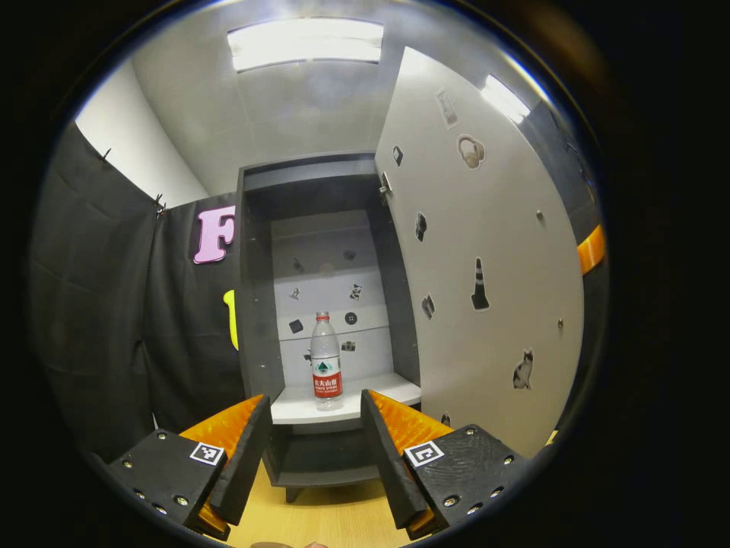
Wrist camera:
Query: How far does the grey cabinet at x=257, y=304 lie from the point of view of this shot?
Result: About 538mm
Query: i need the depth for the white shelf at x=392, y=391
Result: About 528mm
Query: Estimate the camera's range to pixel x=473, y=127.
Result: About 212mm
